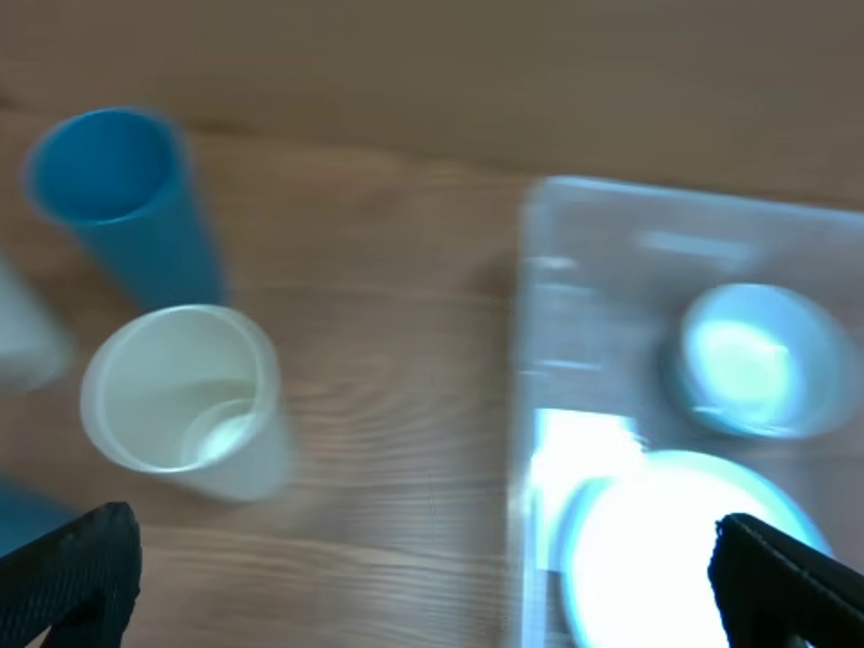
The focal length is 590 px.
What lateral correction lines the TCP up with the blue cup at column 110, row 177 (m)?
0.224m to the left
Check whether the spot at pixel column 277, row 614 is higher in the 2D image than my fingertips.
no
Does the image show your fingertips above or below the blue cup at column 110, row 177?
below
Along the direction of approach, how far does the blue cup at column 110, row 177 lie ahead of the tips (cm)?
about 33.8cm
